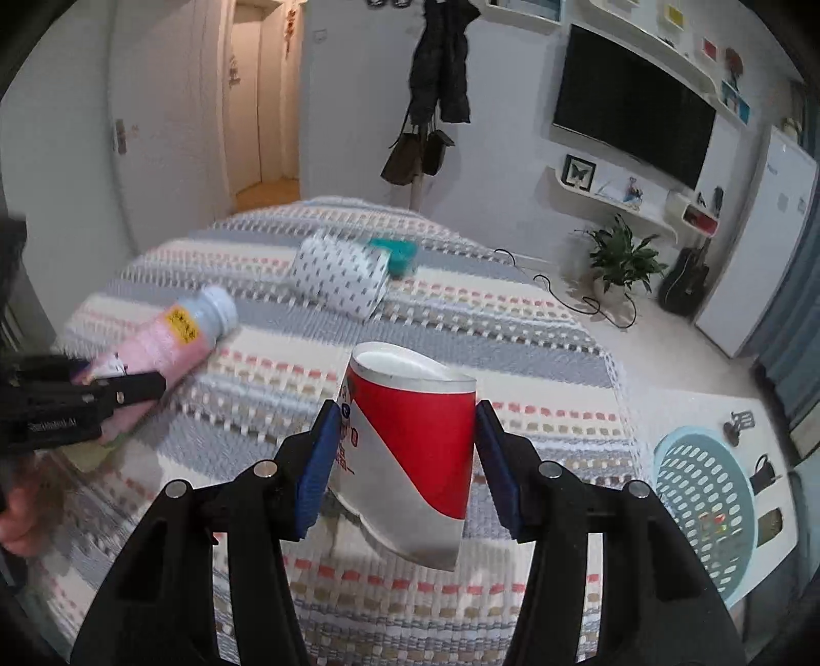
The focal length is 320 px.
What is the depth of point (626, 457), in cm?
18.3
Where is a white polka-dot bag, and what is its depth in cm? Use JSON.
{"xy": [341, 277], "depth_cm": 24.2}
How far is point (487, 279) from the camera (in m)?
0.32
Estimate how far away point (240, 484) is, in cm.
6.4
